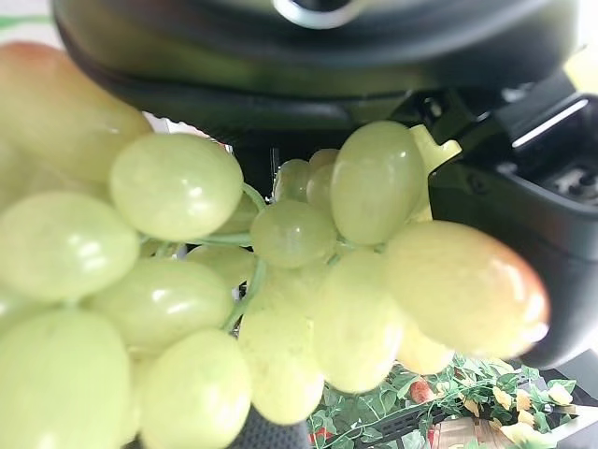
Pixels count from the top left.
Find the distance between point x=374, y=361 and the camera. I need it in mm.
The depth is 67 millimetres.

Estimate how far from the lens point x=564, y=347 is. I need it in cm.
Maybe 6.2 centimetres.

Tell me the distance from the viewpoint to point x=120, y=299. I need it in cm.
I'd say 6.2 centimetres.

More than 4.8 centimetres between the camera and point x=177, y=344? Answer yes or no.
yes

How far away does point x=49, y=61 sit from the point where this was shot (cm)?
5.5 centimetres from the camera.

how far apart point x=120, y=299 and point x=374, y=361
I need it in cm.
I get 5.9 centimetres.

